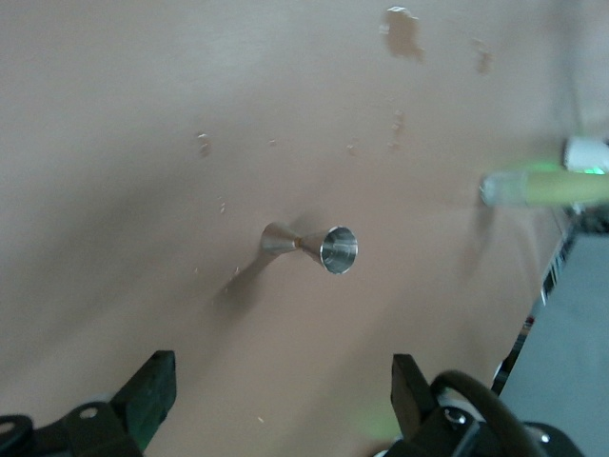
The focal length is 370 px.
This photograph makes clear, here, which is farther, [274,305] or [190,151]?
[274,305]

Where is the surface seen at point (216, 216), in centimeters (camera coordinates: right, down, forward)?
(-10.0, -1.8, 40.7)

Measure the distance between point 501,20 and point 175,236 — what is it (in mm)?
830

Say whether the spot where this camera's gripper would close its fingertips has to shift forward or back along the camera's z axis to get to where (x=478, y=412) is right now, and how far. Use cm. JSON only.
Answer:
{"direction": "back", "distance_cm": 5.5}

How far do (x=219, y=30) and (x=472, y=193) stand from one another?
1.889 ft

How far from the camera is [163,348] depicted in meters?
0.379

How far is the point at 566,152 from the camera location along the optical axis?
105.8 centimetres

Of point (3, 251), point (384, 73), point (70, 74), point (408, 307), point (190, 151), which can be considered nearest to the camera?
point (3, 251)

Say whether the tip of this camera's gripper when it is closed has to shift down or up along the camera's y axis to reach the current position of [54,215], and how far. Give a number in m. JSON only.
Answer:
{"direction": "up", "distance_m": 0.077}

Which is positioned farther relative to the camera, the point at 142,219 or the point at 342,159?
the point at 342,159

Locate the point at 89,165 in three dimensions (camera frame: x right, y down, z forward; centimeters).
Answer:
(-19.5, -6.1, 32.8)

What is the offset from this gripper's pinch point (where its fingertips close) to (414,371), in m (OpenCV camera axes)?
(0.049, -0.012, -0.032)

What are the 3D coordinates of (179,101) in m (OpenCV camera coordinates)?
(-0.131, -0.134, 0.374)

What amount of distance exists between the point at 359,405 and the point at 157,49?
1.794 feet

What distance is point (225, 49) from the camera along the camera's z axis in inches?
15.82

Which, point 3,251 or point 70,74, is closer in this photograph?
point 3,251

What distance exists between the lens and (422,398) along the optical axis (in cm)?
11.8

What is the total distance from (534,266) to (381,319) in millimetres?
618

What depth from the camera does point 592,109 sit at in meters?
1.205

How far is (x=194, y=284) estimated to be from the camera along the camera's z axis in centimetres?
39.6

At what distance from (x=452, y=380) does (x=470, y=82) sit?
754 mm

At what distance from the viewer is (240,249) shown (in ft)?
1.404

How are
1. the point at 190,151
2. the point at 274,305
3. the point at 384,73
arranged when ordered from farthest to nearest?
the point at 384,73 > the point at 274,305 > the point at 190,151

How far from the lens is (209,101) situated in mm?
394

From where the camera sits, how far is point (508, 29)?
0.810 meters

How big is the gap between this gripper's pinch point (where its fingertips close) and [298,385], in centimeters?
35.9

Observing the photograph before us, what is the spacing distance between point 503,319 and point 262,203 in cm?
72.0
